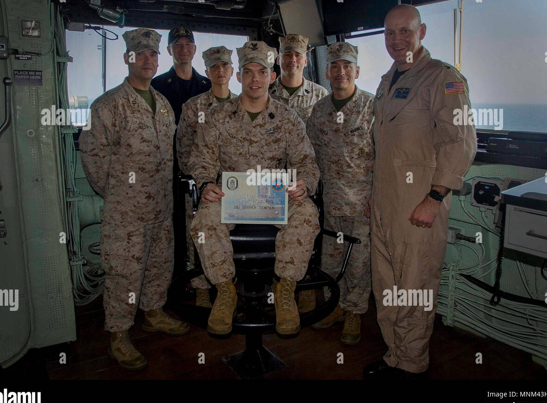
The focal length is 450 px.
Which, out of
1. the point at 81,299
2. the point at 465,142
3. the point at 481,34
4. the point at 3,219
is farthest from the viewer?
the point at 81,299

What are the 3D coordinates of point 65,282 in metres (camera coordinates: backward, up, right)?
(-2.71, -0.49, -1.25)

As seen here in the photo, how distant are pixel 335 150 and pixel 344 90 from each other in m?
0.36

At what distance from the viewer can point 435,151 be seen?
2.21 m

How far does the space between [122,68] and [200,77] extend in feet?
2.82

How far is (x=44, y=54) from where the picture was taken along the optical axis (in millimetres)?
2483

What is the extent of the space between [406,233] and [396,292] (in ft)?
1.12

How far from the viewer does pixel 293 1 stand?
3939 mm

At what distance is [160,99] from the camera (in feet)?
9.03

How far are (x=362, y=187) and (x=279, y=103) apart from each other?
746mm

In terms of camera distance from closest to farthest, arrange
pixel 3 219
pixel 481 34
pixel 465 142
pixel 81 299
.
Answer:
pixel 465 142 < pixel 3 219 < pixel 481 34 < pixel 81 299

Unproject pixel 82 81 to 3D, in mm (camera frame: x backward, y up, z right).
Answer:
(-3892, 1030, -1646)

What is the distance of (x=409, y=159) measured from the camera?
2.23m

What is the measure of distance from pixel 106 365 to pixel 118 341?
0.48 feet

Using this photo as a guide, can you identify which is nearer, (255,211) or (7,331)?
(255,211)

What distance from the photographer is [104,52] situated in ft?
12.7

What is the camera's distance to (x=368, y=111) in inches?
108

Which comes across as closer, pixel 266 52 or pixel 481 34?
pixel 266 52

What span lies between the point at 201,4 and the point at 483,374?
369 cm

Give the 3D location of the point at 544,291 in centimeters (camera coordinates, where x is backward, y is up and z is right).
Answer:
(-259, -51, 154)

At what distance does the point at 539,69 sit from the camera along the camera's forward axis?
2688mm

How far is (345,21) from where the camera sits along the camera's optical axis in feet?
11.7

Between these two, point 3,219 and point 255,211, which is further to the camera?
point 3,219
